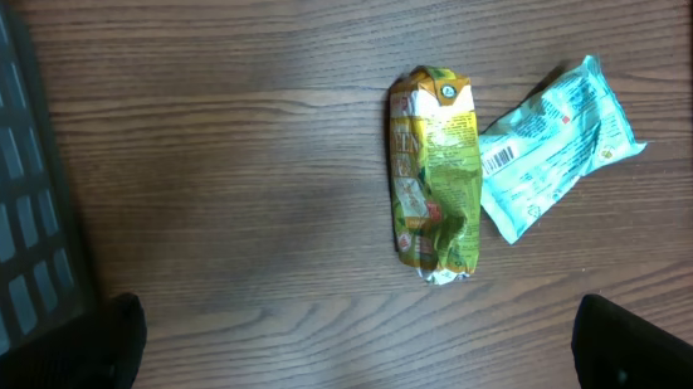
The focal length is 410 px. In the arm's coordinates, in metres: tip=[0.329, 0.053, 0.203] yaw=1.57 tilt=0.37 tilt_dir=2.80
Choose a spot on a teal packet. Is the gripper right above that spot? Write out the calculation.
Teal packet: pixel (565, 135)
Spot straight below the gripper: (315, 186)
Offset right in the picture ≈ 0.180 m
Offset up in the picture ≈ 0.040 m
Picture right, in the arm's axes = (cos(yaw), sin(yaw)) = (cos(1.57), sin(1.57)) = (0.001, 1.000)
Picture up, in the arm's axes = (-sin(yaw), cos(yaw)) = (-1.000, 0.001)
Move = offset right × picture right + offset up × picture up = 0.180 × (0.001, 1.000) + 0.040 × (-1.000, 0.001) = (-0.040, 0.180) m
Target = tip + move = (0.329, 0.053) + (-0.040, 0.180) = (0.289, 0.233) m
Length of the move = √((-0.040)² + 0.180²) = 0.184 m
Lined up (within 0.02 m)? 0.184 ≥ 0.02, so no
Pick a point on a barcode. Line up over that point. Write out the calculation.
Barcode: pixel (503, 157)
Spot straight below the gripper: (315, 186)
Offset right in the picture ≈ 0.134 m
Offset up in the picture ≈ 0.023 m
Picture right, in the arm's axes = (cos(yaw), sin(yaw)) = (cos(1.57), sin(1.57)) = (0.001, 1.000)
Picture up, in the arm's axes = (-sin(yaw), cos(yaw)) = (-1.000, 0.001)
Move = offset right × picture right + offset up × picture up = 0.134 × (0.001, 1.000) + 0.023 × (-1.000, 0.001) = (-0.023, 0.134) m
Target = tip + move = (0.329, 0.053) + (-0.023, 0.134) = (0.306, 0.187) m
Length of the move = √((-0.023)² + 0.134²) = 0.136 m
Lined up before the move (within 0.02 m)? 0.136 ≥ 0.02, so no
